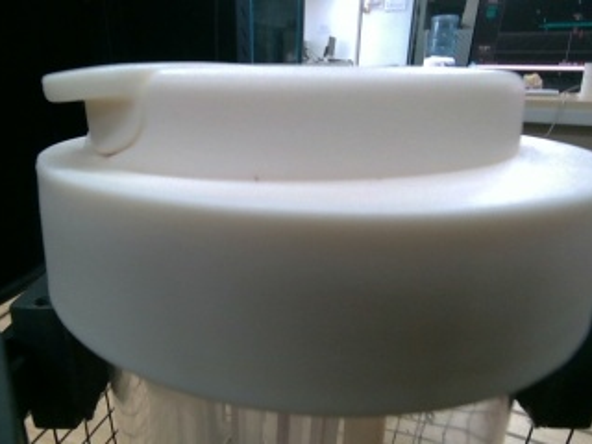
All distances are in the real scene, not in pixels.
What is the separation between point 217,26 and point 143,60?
258 millimetres

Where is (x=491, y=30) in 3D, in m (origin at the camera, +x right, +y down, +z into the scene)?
(0.709, -0.701, 1.532)

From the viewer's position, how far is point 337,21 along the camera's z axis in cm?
443.7

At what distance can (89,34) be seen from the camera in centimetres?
111.7

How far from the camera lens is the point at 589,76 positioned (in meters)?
1.252

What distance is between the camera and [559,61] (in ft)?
4.920

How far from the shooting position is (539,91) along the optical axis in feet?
4.406

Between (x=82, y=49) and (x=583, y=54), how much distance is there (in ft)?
5.429

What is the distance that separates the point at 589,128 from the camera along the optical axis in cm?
120.4

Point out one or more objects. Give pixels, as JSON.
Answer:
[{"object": "white lid", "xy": [313, 232]}]

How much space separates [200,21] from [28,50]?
455 mm

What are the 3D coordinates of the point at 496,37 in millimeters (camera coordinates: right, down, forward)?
(728, -673, 1532)

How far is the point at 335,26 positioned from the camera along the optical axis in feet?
14.629

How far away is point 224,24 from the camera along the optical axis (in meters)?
1.096
